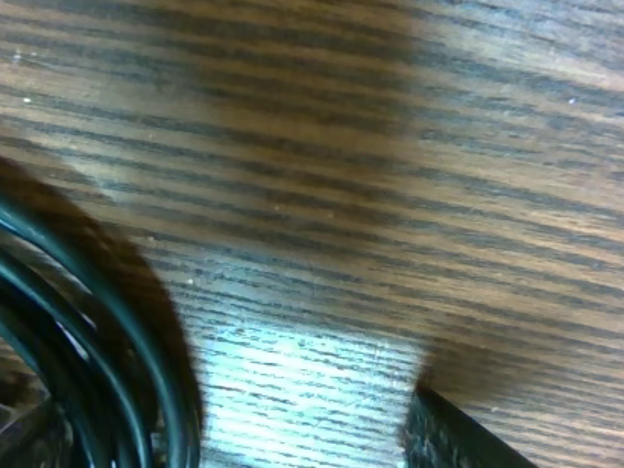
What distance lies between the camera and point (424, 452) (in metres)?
0.089

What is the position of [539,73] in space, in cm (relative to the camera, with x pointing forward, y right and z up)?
(7.4, 3.2, 2.3)

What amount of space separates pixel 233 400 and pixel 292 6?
73 millimetres

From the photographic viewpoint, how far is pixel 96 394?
88 mm

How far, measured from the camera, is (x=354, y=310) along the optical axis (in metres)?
0.090

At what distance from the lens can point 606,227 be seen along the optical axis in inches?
3.27

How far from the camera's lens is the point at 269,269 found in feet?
0.283

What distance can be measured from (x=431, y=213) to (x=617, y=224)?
0.095 feet

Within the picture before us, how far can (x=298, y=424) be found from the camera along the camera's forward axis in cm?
10.1

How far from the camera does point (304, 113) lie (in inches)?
2.97

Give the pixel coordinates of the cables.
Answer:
[8,280]

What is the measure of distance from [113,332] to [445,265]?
6.1 centimetres

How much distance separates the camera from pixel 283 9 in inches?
2.74

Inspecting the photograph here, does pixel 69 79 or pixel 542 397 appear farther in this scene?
pixel 542 397

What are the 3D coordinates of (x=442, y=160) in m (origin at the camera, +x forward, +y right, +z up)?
(0.079, 0.020, 0.011)

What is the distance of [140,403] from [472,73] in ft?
0.267

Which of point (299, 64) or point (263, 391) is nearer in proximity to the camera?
point (299, 64)
